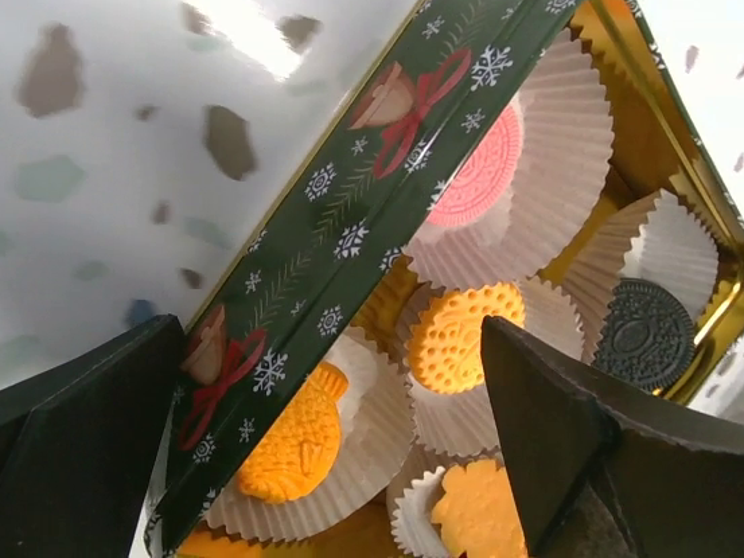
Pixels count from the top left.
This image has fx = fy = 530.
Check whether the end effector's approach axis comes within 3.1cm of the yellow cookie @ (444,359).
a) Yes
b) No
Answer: b
